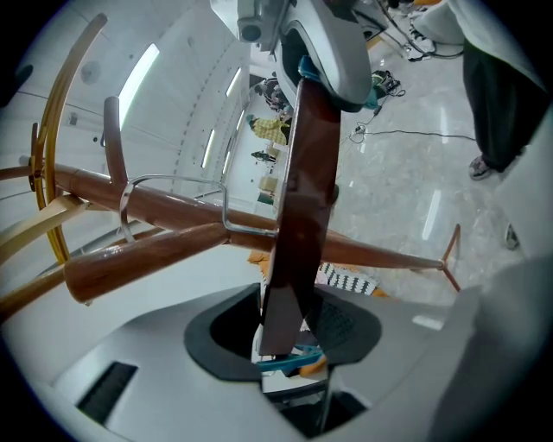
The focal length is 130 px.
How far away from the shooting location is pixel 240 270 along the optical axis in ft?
4.868

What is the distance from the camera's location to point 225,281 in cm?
122.8

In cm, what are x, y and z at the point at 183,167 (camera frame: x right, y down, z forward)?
(-244.9, -137.8, 277.7)

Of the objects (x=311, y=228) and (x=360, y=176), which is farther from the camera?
(x=360, y=176)

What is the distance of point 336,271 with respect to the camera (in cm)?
79.6

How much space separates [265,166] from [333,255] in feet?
21.142

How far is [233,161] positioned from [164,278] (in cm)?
608.8

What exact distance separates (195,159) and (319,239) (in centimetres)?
447.4

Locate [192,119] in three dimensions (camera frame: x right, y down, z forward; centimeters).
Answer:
(-206.3, -241.3, 229.7)

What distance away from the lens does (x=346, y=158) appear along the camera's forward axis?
143.7cm

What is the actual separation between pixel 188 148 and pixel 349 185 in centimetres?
367.3

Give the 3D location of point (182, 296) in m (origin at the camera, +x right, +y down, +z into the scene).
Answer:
(-0.824, 0.656, 0.873)

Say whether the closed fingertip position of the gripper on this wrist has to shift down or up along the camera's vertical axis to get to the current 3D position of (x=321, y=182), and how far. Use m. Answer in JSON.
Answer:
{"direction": "up", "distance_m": 0.076}

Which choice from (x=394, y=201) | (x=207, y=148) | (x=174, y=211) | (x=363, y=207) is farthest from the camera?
(x=207, y=148)

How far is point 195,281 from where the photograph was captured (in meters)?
1.084

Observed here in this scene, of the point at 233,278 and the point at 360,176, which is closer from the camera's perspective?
the point at 360,176

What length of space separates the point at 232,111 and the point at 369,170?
18.654 feet

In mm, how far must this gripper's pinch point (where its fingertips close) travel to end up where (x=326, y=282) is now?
851

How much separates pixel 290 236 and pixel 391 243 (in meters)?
1.074

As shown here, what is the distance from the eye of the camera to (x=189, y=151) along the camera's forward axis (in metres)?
2.798

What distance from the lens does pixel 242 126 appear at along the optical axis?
5.346 meters

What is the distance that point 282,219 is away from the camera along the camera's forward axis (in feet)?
0.237

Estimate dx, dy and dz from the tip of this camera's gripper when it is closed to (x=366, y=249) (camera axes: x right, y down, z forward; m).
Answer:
(0.105, -0.015, 0.036)

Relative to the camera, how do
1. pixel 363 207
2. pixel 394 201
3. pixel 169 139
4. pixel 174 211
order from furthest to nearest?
pixel 169 139 > pixel 363 207 > pixel 394 201 > pixel 174 211

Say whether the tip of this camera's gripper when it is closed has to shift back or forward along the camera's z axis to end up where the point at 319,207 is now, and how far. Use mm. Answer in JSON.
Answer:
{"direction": "back", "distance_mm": 36}

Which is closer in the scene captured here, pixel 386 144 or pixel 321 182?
pixel 321 182

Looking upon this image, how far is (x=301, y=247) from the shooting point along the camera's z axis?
7.6cm
